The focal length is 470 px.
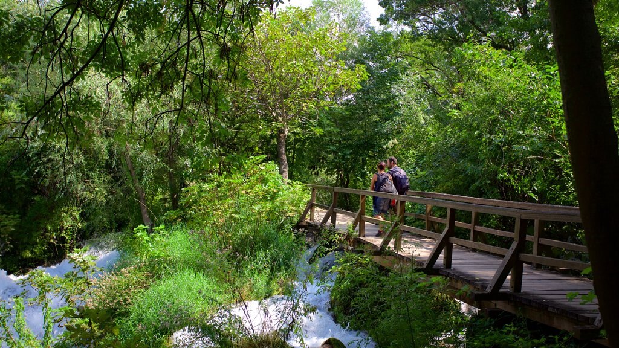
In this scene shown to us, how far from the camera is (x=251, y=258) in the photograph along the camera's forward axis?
917cm

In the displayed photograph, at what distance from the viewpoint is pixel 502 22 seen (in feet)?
48.2

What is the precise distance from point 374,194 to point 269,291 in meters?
2.56

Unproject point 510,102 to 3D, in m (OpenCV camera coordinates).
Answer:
(4.01, -1.43, 9.45)

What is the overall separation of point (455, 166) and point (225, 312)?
21.2 feet

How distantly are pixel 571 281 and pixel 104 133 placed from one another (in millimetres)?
12922

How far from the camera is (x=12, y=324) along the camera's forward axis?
748cm

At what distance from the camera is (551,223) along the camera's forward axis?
30.1 feet

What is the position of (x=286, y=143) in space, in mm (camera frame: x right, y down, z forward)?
(-945, -1239, 19234)

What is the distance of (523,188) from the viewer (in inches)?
362

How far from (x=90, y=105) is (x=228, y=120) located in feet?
32.1

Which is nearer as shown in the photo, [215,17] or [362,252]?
[215,17]

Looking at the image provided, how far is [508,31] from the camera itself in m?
13.4

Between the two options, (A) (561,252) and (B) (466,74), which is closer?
(A) (561,252)

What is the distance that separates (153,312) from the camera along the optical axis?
7.46m

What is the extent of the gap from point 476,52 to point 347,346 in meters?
6.49

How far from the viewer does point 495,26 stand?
15430mm

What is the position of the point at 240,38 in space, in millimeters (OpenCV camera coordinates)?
(-885, -1735, 6055)

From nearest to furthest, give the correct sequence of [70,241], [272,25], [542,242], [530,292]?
[530,292], [542,242], [272,25], [70,241]

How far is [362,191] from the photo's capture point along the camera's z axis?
8992 millimetres

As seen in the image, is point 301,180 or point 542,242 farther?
point 301,180

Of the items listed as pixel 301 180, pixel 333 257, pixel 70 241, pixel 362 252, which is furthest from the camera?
pixel 301 180

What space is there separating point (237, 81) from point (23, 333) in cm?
434
